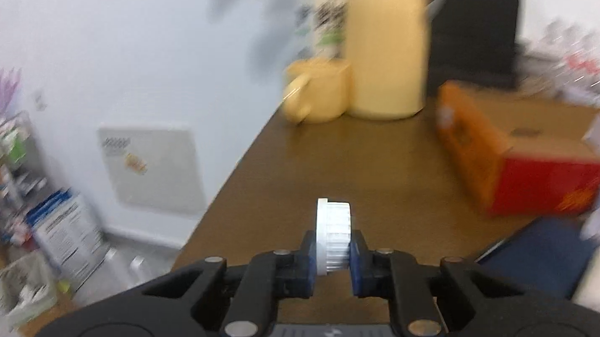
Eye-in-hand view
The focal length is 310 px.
Distance from camera: which is greater, the brown wooden table located at <378, 166> or the open red cardboard box located at <558, 169>?
(A) the open red cardboard box
(B) the brown wooden table
Answer: B
Check the length of the round white ribbed plastic lid located at <333, 237>.
(A) 3.2 centimeters
(B) 5.1 centimeters
Answer: A
I need the width of the round white ribbed plastic lid located at <333, 237>.
(A) 3.5 centimeters
(B) 1.6 centimeters
Answer: B
Compute the depth of the round white ribbed plastic lid located at <333, 237> in camera coordinates.
(A) 13.2 centimeters
(B) 6.1 centimeters
Answer: A
